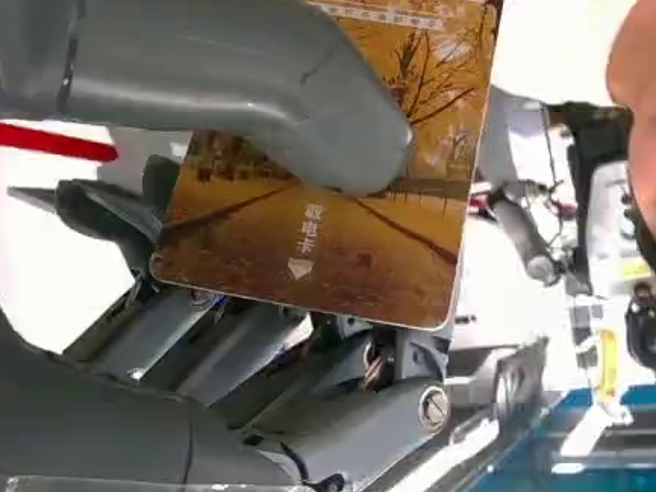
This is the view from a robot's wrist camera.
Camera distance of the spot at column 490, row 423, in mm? Around 4420 mm
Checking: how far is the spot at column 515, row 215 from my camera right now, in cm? Around 186.0 cm
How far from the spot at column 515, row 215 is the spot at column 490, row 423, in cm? Around 293.8 cm
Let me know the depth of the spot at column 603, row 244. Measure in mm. Around 1806 mm
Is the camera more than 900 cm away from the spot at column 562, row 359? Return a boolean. False
